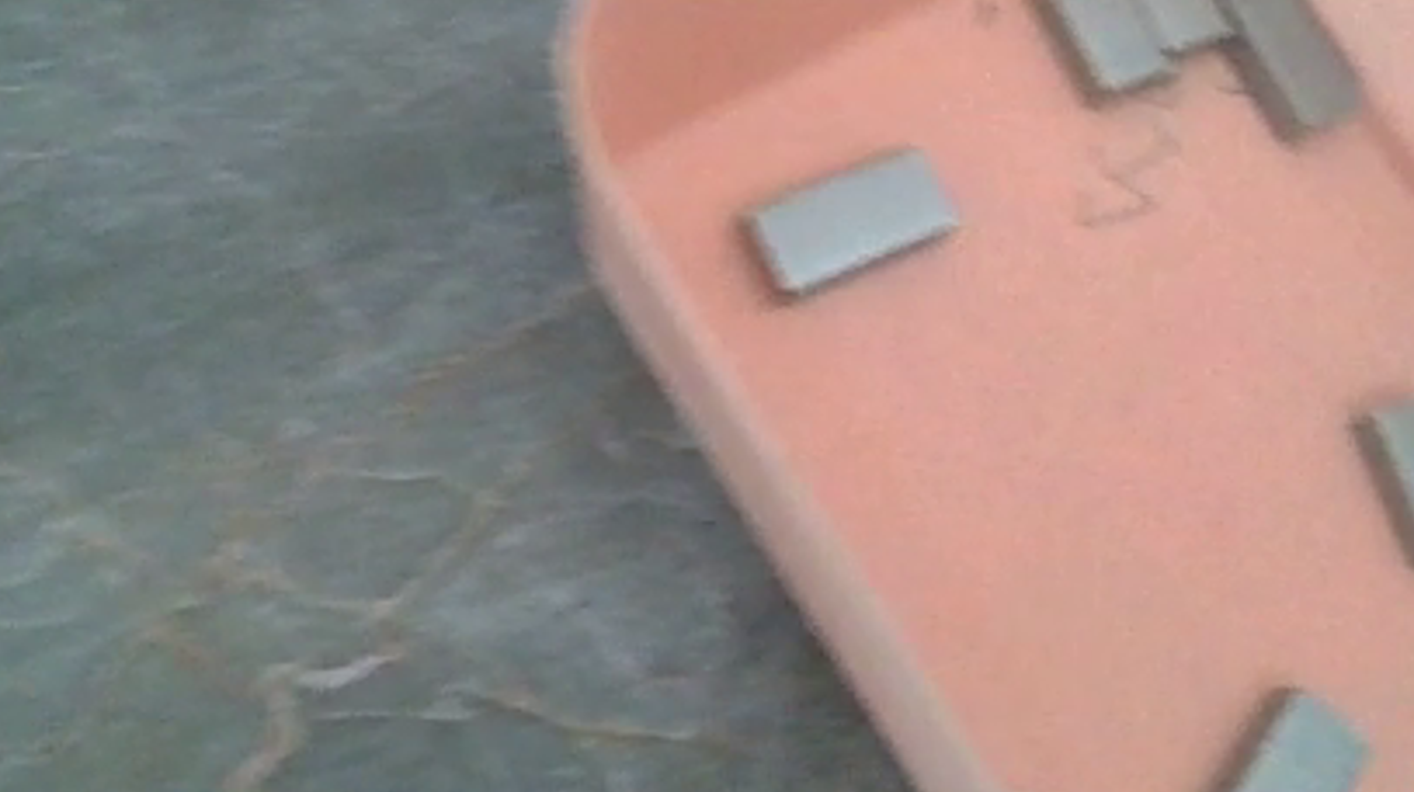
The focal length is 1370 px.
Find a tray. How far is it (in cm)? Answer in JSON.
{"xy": [640, 244], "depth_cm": 13.2}
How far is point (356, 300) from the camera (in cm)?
16.4
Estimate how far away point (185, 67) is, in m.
0.166
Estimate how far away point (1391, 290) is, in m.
0.202
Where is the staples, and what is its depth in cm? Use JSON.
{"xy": [852, 220], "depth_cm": 17.6}
